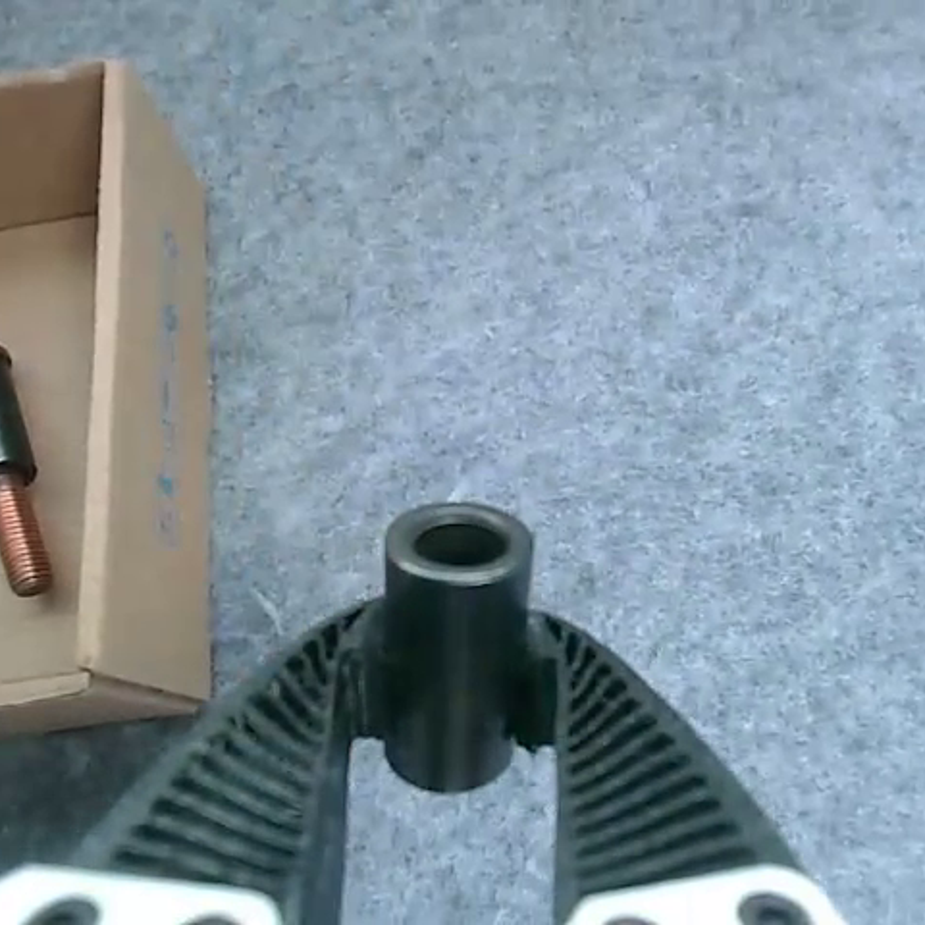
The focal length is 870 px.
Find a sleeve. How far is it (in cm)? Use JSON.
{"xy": [455, 615], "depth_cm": 10.6}
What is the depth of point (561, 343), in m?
0.237
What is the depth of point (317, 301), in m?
0.247
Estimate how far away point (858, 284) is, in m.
0.236
